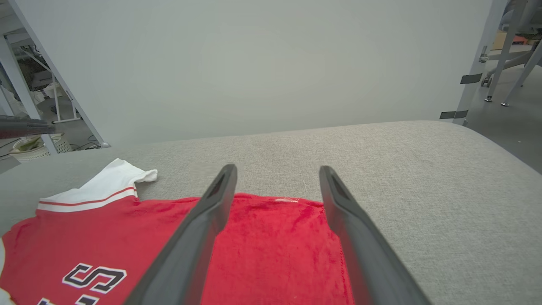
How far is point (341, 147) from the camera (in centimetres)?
34.5

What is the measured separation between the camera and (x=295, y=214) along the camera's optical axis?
22.5 centimetres

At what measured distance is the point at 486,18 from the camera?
41.0cm

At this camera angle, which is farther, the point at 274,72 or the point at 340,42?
the point at 274,72

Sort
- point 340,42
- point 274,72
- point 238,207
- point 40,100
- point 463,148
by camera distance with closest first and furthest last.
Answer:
point 238,207 → point 463,148 → point 340,42 → point 274,72 → point 40,100

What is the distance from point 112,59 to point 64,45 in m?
0.166

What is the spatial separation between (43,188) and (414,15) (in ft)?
2.662

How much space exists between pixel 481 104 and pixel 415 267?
5.631 feet

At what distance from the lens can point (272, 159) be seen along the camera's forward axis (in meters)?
0.336

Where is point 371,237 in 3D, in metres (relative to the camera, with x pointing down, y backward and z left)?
(0.029, -0.068, -0.034)

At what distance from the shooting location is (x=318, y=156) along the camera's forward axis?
0.325 m

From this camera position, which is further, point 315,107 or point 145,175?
point 315,107

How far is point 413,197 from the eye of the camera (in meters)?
0.237

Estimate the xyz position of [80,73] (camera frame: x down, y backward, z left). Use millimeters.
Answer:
(-249, -646, 614)

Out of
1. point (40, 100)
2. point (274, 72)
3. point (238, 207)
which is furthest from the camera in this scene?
point (40, 100)

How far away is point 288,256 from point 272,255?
1.5 cm

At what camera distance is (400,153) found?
12.19 inches

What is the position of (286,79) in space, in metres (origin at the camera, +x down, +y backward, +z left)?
(-0.189, -0.552, -0.042)

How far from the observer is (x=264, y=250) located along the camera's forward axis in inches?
7.95

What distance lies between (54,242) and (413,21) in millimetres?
728

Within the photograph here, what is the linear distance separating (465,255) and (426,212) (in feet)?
0.164

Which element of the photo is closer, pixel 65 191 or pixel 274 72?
pixel 65 191

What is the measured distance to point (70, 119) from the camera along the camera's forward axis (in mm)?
2090
